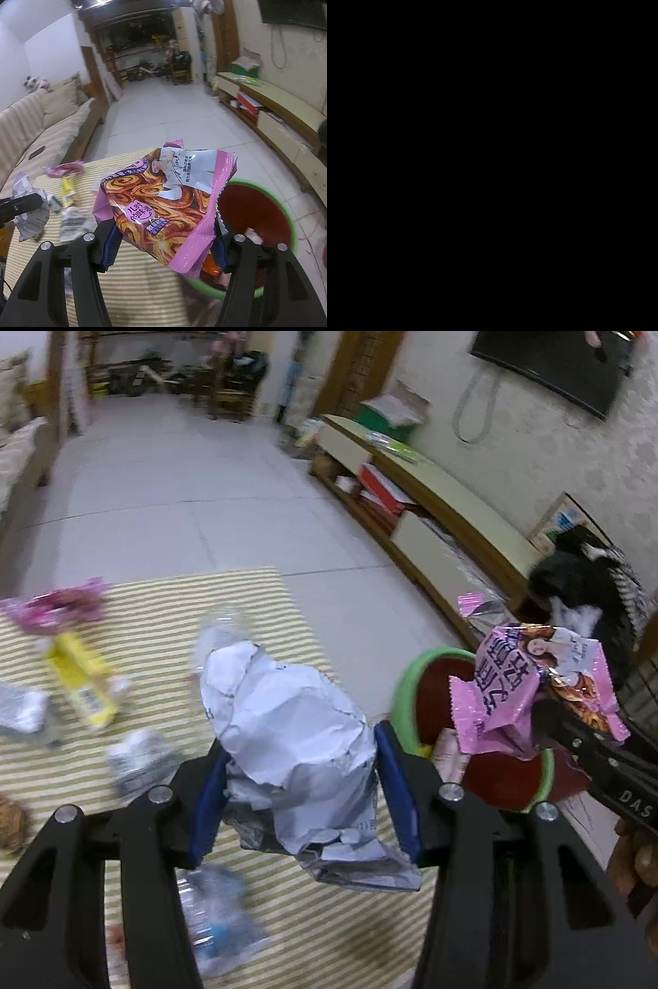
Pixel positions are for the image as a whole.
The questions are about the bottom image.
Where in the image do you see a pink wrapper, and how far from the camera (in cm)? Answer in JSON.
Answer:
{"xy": [54, 607], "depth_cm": 24.2}

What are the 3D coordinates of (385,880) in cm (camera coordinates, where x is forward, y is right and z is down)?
(9.6, 2.1, 7.6)

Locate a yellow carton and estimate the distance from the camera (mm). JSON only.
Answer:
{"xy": [83, 684], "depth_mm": 242}

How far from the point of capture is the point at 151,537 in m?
1.071

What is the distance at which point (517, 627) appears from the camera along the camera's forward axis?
0.200 meters

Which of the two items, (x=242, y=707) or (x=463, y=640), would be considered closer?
(x=242, y=707)

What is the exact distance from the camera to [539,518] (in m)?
1.139

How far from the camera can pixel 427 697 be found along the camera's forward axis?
0.478 metres

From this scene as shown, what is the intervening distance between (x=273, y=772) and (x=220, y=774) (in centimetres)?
1.6

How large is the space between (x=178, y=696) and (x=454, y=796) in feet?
0.929

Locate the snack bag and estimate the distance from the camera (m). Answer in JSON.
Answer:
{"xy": [505, 695], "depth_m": 0.177}

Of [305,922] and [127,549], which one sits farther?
[127,549]

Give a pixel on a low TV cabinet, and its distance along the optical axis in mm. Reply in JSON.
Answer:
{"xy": [429, 493], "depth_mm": 1160}

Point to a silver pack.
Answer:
(0, 709)

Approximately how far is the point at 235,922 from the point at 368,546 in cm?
149.1

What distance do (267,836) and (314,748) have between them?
38 millimetres

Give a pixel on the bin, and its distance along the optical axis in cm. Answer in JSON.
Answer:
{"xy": [405, 684], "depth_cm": 36.1}

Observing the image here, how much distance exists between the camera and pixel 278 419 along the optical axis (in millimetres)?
2441

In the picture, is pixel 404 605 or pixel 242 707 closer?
pixel 242 707

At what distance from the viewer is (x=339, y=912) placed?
22.4cm

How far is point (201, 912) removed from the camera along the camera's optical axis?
0.159 meters

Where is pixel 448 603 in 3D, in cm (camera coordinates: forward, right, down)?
(123.0, 46.7, -21.5)

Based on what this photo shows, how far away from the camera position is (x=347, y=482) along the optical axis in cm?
154.6
